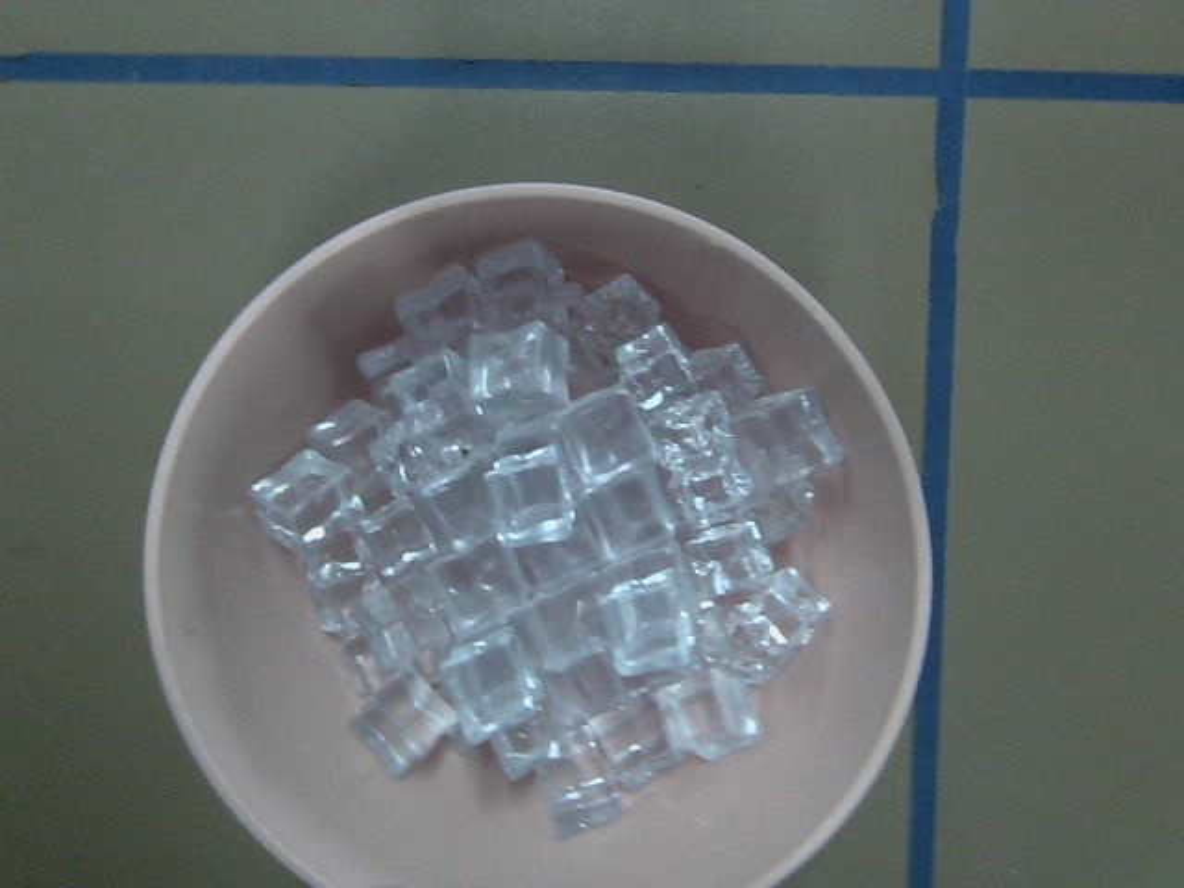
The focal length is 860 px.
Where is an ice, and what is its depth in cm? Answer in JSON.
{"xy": [709, 713], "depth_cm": 27.0}
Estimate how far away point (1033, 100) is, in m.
0.30
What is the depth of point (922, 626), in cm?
22.1
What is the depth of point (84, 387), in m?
0.31
